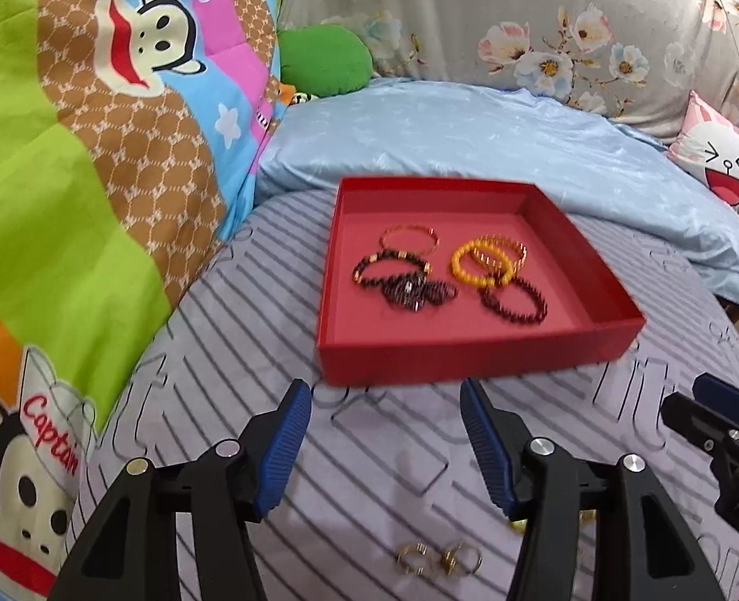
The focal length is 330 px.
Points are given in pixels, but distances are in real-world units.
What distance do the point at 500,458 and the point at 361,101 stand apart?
0.874 m

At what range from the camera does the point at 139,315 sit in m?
0.234

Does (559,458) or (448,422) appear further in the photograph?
(448,422)

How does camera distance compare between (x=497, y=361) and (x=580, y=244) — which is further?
(x=580, y=244)

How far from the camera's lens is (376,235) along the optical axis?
350mm

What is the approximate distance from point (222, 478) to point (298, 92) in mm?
963

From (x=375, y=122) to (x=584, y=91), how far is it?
89.9 centimetres

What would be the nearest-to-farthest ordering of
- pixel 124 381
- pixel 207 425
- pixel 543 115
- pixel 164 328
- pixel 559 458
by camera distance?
pixel 559 458
pixel 207 425
pixel 124 381
pixel 164 328
pixel 543 115

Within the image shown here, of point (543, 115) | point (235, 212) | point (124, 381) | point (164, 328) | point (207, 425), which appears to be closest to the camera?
point (207, 425)

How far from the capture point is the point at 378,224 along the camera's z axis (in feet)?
1.198

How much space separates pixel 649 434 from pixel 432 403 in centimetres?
17.9

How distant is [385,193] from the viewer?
36.8 cm

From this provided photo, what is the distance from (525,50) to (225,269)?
1144mm

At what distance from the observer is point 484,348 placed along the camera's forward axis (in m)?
0.188

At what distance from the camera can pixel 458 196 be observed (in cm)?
37.0

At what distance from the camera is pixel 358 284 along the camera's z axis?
293mm

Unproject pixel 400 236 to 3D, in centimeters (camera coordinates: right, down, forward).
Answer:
(3.3, -6.8, 34.7)

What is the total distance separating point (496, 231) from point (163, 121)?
39.4 cm

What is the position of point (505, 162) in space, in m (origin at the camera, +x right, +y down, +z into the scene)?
(0.209, -0.214, 0.446)

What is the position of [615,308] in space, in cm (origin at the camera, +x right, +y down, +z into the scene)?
(20.6, 0.7, 22.1)

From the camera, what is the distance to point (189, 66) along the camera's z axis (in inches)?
11.86

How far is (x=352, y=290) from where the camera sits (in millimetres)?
288

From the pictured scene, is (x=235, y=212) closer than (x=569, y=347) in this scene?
No
